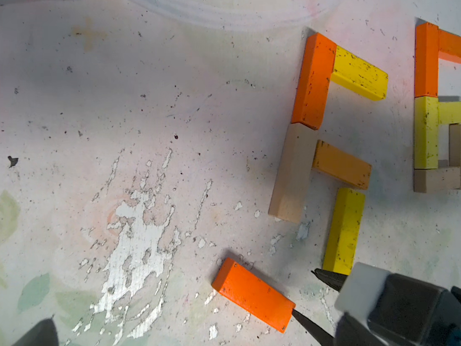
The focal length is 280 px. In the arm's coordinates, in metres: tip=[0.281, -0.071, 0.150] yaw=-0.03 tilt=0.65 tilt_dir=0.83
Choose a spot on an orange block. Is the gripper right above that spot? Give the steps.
Orange block: at (240, 286)
Going straight down, the gripper lands at: (118, 232)
Gap right in the picture: about 0.103 m
Gap up in the picture: about -0.053 m
Picture right, in the arm's axes = (cos(yaw), sin(yaw)) = (cos(-0.03), sin(-0.03)) = (1.000, -0.030)
Picture up, in the arm's axes = (-sin(yaw), cos(yaw)) = (0.030, 1.000)
Move = gap right * picture right + gap up * picture up = 0.103 * (1.000, -0.030) + (-0.053) * (0.030, 1.000) = (0.101, -0.056) m
Target = tip + move = (0.281, -0.071) + (0.101, -0.056) = (0.382, -0.127) m
Length of the move = sqrt(0.101^2 + (-0.056)^2) = 0.115 m
Lined up (within 0.02 m)? 0.115 >= 0.02, so no
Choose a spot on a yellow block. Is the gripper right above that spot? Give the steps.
Yellow block: at (354, 74)
Going straight down, the gripper lands at: (118, 232)
Gap right in the picture: about 0.249 m
Gap up in the picture: about 0.139 m
Picture right, in the arm's axes = (cos(yaw), sin(yaw)) = (cos(-0.03), sin(-0.03)) = (1.000, -0.030)
Picture up, in the arm's axes = (-sin(yaw), cos(yaw)) = (0.030, 1.000)
Move = gap right * picture right + gap up * picture up = 0.249 * (1.000, -0.030) + 0.139 * (0.030, 1.000) = (0.253, 0.132) m
Target = tip + move = (0.281, -0.071) + (0.253, 0.132) = (0.534, 0.061) m
Length of the move = sqrt(0.253^2 + 0.132^2) = 0.285 m
Lined up (within 0.02 m)? 0.285 >= 0.02, so no
